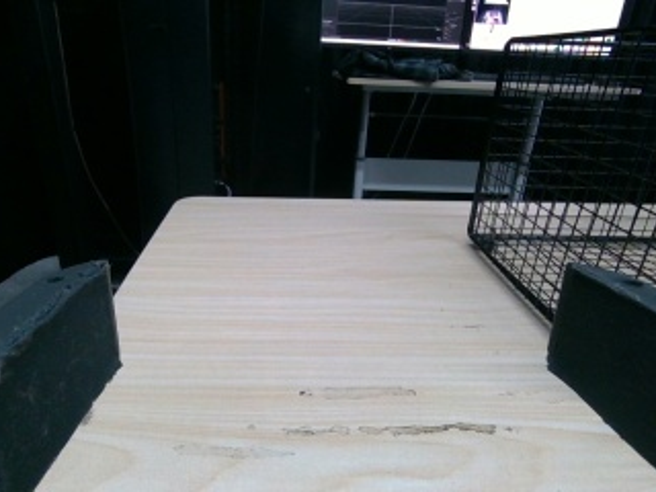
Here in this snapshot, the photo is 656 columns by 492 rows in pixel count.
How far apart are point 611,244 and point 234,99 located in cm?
150.7

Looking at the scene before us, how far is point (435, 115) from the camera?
1.975 m

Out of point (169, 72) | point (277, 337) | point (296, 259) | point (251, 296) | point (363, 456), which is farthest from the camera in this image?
point (169, 72)

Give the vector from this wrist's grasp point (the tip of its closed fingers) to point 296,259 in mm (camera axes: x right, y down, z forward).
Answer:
(-27, 4, 237)

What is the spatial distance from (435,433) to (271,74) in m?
1.532

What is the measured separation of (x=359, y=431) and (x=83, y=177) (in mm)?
1380

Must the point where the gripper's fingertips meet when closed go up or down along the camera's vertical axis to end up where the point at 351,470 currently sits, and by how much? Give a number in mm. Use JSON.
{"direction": "down", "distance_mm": 82}

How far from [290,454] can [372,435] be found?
37mm

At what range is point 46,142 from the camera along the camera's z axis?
1198 mm

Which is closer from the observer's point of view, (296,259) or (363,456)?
(363,456)

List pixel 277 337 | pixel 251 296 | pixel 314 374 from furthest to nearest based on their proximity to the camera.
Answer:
pixel 251 296
pixel 277 337
pixel 314 374

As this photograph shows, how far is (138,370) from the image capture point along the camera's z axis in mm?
217

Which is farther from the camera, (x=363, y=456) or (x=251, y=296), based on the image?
(x=251, y=296)

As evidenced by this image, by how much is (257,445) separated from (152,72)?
138.1 centimetres

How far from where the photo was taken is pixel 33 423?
2.25 inches

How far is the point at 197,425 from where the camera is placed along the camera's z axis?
7.41 inches

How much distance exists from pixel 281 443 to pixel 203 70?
1.389 meters

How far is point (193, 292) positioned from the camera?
0.959 ft

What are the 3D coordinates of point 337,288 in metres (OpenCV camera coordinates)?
(0.006, 0.029, 0.314)

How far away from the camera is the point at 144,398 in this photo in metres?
0.200

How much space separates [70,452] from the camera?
0.168 meters

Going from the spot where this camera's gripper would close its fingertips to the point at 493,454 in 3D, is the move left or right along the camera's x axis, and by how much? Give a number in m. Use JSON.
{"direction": "right", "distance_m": 0.067}

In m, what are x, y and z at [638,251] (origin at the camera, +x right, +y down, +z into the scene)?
(0.275, 0.005, 0.417)

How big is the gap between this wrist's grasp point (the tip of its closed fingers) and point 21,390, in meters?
0.073

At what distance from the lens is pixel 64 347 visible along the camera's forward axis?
6.4 cm

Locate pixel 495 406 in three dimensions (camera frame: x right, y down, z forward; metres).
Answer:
(0.079, 0.076, 0.217)
